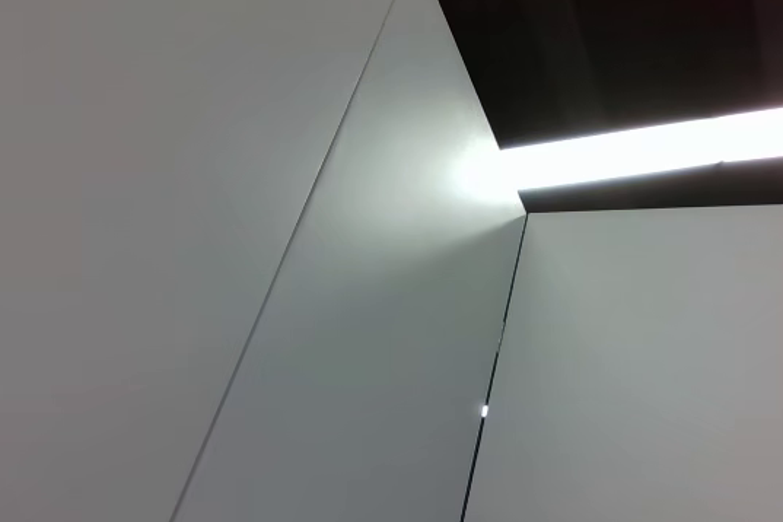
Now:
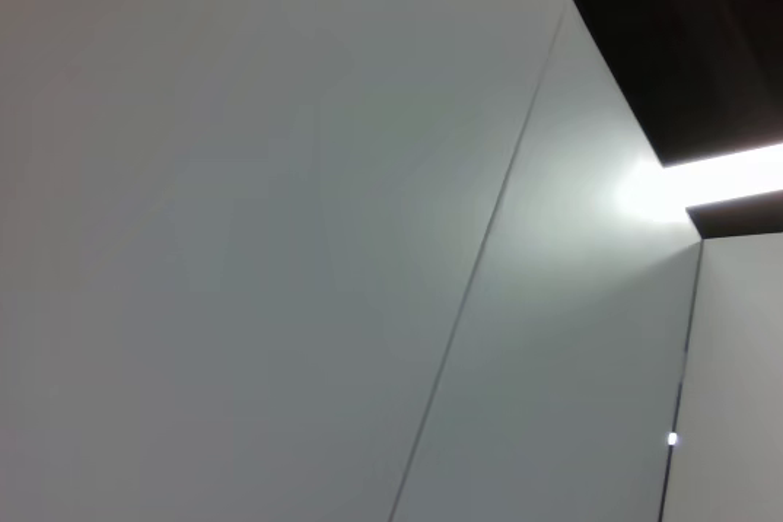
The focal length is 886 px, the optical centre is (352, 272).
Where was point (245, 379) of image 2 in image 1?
[20, 320]
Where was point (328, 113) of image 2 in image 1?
[143, 28]
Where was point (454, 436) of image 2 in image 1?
[264, 395]
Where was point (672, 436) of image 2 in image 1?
[485, 409]
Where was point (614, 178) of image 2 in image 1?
[448, 144]
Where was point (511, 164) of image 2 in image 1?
[345, 115]
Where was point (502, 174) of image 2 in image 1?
[335, 124]
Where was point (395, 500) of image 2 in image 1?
[193, 462]
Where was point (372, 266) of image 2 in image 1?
[184, 205]
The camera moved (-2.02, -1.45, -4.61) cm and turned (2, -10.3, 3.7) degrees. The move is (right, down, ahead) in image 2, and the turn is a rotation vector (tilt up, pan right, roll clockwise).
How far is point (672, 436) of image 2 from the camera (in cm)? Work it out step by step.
In image 1: (485, 409)
Lens distortion: small
Corrected for the turn = (485, 409) rotated by (-2, 10.3, -3.7) degrees = (666, 433)
Disparity in x = 666 - 672 = -6 px, too small to triangulate
Depth by eye: about 104.8 cm
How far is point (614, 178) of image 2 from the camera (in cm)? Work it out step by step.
In image 1: (448, 144)
Lens distortion: small
Corrected for the turn = (448, 144) rotated by (-2, 10.3, -3.7) degrees = (605, 160)
Disparity in y = 160 - 178 = -18 px
Pixels from centre = 160 - 272 = -112 px
Depth = (focal length * move down - pixels from centre * move ahead) / disparity = (886 * (-1.45) - (-112) * (-4.61)) / (-18) = (-1284.7 - 516.32) / (-18) = -1801.02 / (-18) = 100.1 cm
